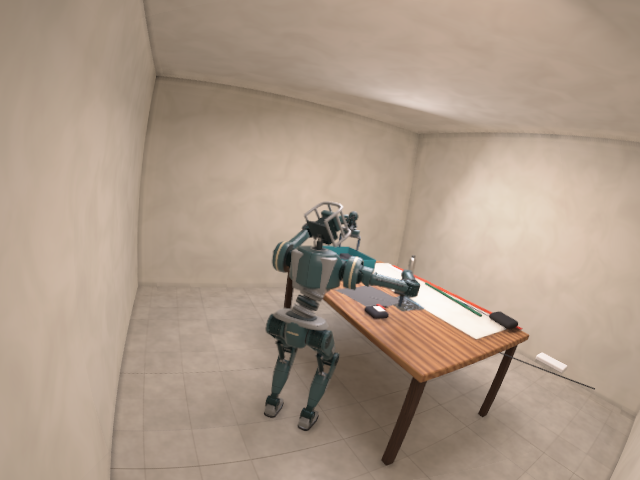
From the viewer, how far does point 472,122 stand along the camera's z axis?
3297 millimetres

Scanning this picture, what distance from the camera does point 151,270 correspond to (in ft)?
11.358

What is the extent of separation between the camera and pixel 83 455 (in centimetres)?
77.0

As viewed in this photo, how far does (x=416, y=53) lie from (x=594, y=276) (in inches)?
106.59

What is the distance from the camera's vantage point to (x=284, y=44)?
2.067 metres

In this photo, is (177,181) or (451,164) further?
(451,164)

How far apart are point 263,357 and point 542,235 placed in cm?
316.4

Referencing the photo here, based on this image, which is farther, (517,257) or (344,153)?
(344,153)

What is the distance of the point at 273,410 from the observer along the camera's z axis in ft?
5.947

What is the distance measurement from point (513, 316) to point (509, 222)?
1.126 m

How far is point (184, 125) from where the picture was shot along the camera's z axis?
325.1 cm

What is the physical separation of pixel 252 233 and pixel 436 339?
2.820 m

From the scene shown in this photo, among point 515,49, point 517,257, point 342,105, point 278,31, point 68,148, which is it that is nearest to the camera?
point 68,148

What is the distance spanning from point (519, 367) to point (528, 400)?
2.105 feet

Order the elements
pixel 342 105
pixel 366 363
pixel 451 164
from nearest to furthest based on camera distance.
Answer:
pixel 366 363
pixel 342 105
pixel 451 164

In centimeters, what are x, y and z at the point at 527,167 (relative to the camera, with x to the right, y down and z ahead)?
(243.2, -85.0, 304.7)

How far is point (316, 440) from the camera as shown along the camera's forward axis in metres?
1.667

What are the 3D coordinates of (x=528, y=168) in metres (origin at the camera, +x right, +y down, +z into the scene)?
(2.437, -0.836, 3.036)

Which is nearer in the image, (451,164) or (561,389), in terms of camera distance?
(561,389)

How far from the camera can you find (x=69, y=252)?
3.138ft

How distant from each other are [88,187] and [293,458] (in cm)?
179.3

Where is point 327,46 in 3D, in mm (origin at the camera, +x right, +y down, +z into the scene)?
(56, -1440, 2026)

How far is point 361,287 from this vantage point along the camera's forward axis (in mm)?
2446
